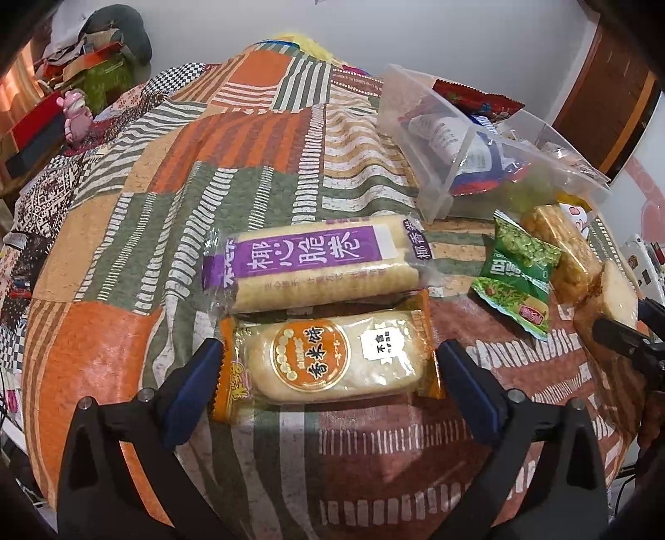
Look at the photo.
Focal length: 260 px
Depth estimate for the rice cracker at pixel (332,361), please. 3.7 in
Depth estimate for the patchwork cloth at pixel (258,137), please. 8.5 in
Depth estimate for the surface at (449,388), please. 3.4 in
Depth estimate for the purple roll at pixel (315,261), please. 4.5 in
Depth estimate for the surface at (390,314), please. 4.2 in
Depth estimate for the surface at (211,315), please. 4.3 in
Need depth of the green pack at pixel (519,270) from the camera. 4.8 in
